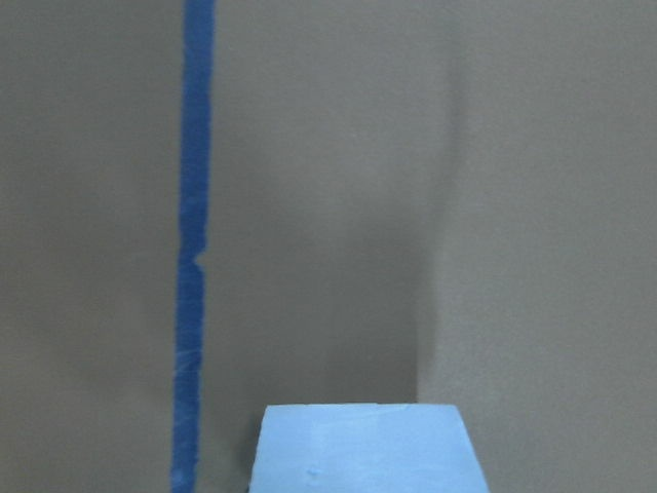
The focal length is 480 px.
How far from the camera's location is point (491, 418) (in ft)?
0.566

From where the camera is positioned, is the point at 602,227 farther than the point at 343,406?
Yes

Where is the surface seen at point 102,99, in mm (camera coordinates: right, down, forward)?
(-74, -49, 156)

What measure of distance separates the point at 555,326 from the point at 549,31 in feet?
0.334

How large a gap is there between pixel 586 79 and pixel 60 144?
7.01 inches

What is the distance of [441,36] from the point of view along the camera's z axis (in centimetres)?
15.9

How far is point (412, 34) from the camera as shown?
0.519ft

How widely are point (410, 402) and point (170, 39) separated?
0.148 m

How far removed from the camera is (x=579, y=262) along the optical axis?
168 mm

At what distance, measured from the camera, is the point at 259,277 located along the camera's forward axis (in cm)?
16.4

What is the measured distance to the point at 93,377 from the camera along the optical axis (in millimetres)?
165

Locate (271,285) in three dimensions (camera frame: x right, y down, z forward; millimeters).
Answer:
(-20, 13, 165)

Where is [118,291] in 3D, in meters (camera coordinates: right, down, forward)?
(-0.072, 0.015, 0.162)

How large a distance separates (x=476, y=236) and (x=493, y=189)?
0.68 inches

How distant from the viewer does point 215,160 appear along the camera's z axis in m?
0.160

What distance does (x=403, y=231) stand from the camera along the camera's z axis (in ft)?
0.541

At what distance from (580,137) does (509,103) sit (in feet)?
0.091

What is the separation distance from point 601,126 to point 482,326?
80mm

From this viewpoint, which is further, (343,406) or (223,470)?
(223,470)

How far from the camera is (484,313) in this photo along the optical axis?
169mm
